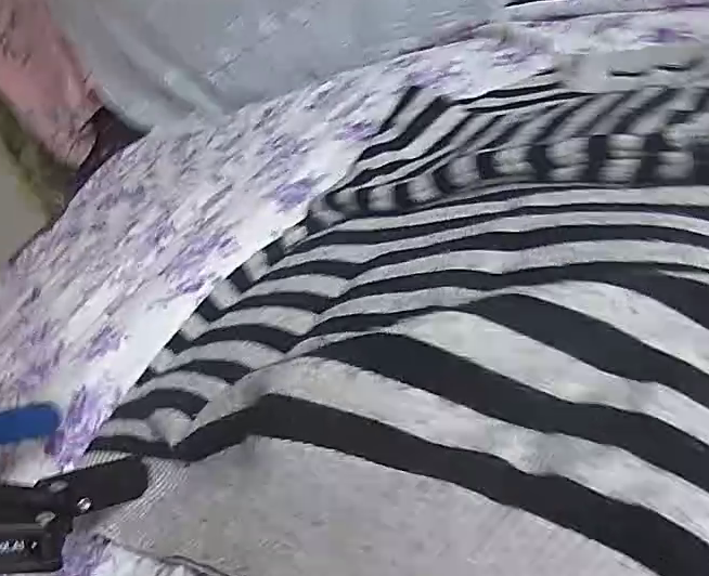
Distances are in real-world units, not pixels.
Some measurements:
The segment joining the point at (245, 299) and the point at (500, 274) has a length of 17 cm.
From the lens, the point at (245, 299) is about 39 cm away.
Comparing the point at (258, 77) and the point at (500, 274), the more distant object is the point at (258, 77).
The Euclidean distance from the point at (313, 468) to the point at (21, 200) measures 196 cm.
Depth comparison of the point at (491, 231) and the point at (313, 468): the farther is the point at (491, 231).
